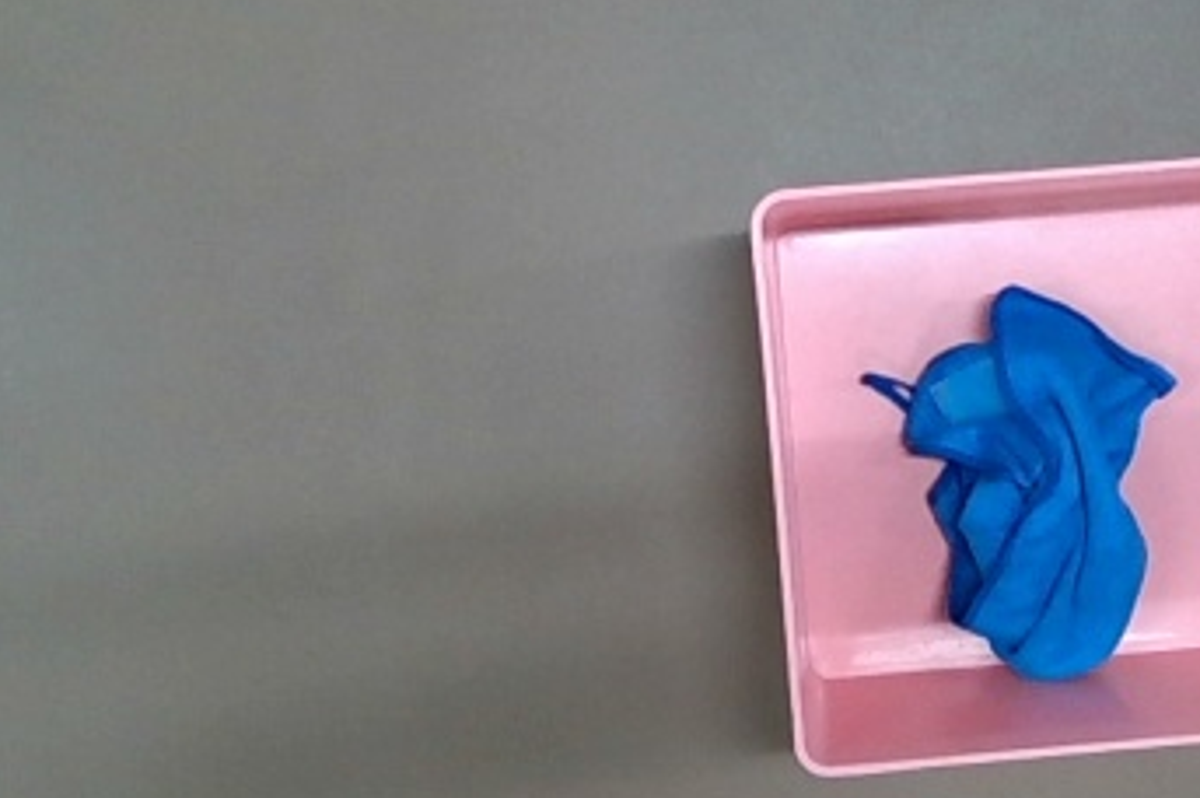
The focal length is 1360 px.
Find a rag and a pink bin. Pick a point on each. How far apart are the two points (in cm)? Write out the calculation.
Rag: at (1033, 505), depth ≈ 61.9 cm
Pink bin: at (1173, 726), depth ≈ 58.0 cm
Offset across the image ≈ 10.6 cm
Depth offset = 61.9 - 58.0 = 3.9 cm
Distance = √(offset across the image² + depth offset²) = √(10.6² + 3.9²) = 11.3 cm
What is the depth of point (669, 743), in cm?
66.4
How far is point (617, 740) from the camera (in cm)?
66.4
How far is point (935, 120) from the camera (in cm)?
62.6
